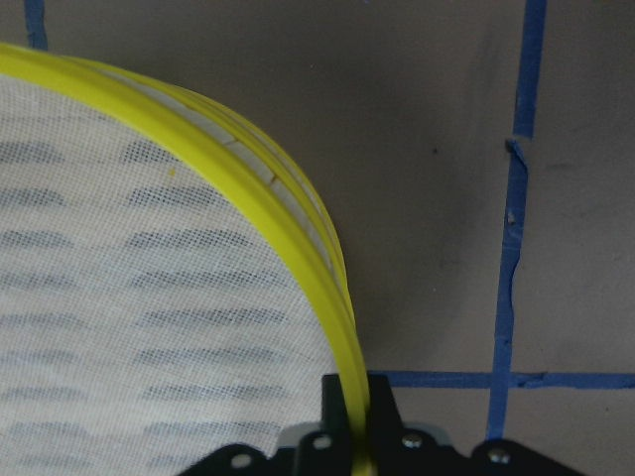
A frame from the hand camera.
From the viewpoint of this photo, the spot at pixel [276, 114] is 23.0 cm away.
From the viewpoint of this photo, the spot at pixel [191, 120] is 11.9 cm away.
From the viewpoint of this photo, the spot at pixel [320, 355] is 17.1 cm away.
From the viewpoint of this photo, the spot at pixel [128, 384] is 19.3 cm away.
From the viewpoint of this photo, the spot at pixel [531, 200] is 23.6 cm away.
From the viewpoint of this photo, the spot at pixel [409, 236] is 24.1 cm away.
